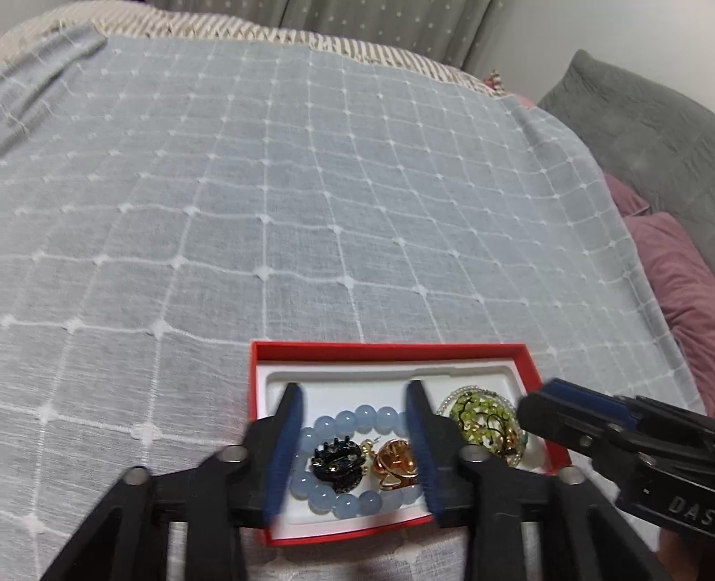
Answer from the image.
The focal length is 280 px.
Operator: how far away is the spot at pixel column 459, row 293 from the camera in this shot
In centimetres, please.
Robot: 31.5 cm
Operator: Has the spot at pixel column 415, row 52 got more than 350 cm of space between it and the camera? Answer yes or no.
Robot: no
Operator: How much larger is the depth of the spot at pixel column 366, row 217 than that of the spot at pixel column 368, row 515, in centimetres?
Robot: 23.5 cm
Operator: Compared with the spot at pixel column 155, row 488, is the spot at pixel column 603, row 163 closer to the camera? Answer yes or no.
Robot: no
Operator: Less than 49 cm between the lens and the spot at pixel column 349, row 209? Answer yes or no.
Robot: yes
